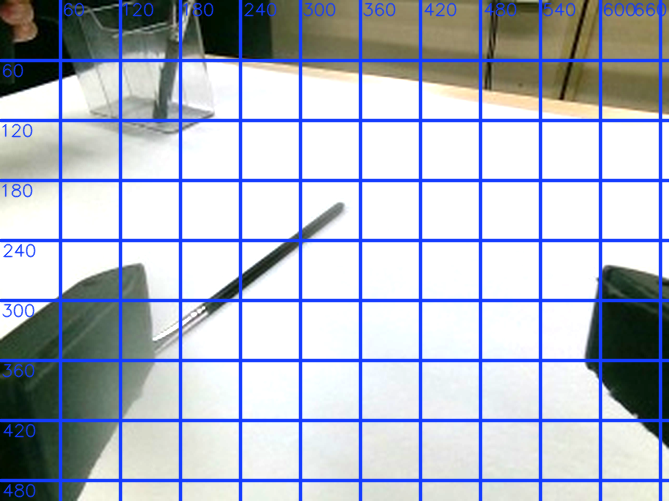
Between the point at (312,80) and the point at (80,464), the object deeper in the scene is the point at (312,80).
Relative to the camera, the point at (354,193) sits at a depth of 30.5 centimeters.
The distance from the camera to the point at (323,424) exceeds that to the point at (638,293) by 8.9 centimeters.
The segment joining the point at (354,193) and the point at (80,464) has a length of 25.6 centimeters.
